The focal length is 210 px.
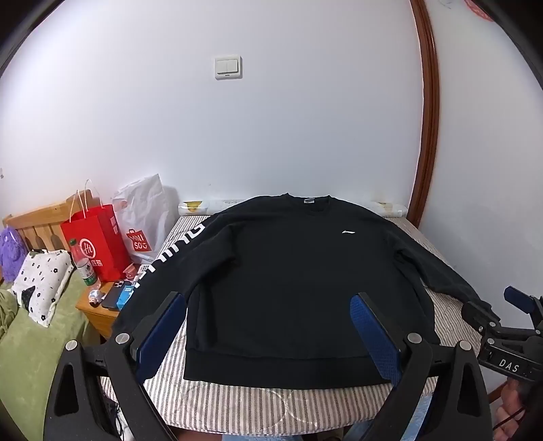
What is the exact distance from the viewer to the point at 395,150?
64.1 cm

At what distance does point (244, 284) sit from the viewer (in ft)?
1.375

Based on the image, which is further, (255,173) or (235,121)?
(255,173)

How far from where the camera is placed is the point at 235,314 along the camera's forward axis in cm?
35.2

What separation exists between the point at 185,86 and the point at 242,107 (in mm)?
212

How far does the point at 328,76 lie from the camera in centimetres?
51.7

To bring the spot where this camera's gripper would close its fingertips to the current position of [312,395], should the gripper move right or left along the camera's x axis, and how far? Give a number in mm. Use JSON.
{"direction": "right", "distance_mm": 61}

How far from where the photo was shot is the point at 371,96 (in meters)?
0.545

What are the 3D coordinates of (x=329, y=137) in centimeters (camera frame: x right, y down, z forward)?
(20.1, -31.5, 62.2)

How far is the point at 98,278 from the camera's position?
0.565 metres

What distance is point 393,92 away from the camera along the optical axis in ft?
1.734

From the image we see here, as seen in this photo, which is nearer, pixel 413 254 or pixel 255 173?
pixel 413 254

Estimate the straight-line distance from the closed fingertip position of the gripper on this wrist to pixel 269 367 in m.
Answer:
0.214

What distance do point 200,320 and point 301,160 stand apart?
0.565 meters

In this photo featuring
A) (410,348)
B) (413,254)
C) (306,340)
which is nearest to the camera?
(410,348)

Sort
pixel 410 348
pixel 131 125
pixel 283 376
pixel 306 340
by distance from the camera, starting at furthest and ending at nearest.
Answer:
pixel 131 125 > pixel 306 340 > pixel 283 376 > pixel 410 348

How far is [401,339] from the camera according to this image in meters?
0.064

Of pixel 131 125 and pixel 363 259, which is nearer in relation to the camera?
pixel 363 259

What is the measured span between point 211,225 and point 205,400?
17.76 inches

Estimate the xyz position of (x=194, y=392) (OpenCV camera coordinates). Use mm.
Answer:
(-107, 231, 216)

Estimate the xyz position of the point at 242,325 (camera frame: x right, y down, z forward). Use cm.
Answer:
(-4.7, 16.3, 33.1)

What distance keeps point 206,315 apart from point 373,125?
758 millimetres

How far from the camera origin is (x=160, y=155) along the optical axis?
616mm

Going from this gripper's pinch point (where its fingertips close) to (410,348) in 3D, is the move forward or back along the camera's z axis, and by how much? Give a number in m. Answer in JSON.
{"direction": "back", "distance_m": 0.072}

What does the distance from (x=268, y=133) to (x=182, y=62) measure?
15.54 inches

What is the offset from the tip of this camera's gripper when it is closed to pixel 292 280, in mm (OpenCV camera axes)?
(50, 68, 300)

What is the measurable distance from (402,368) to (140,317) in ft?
1.380
